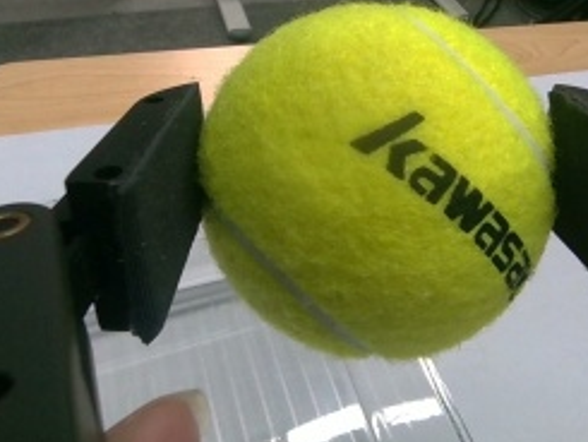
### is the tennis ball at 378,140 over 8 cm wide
No.

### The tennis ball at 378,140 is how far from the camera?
6.7 cm.

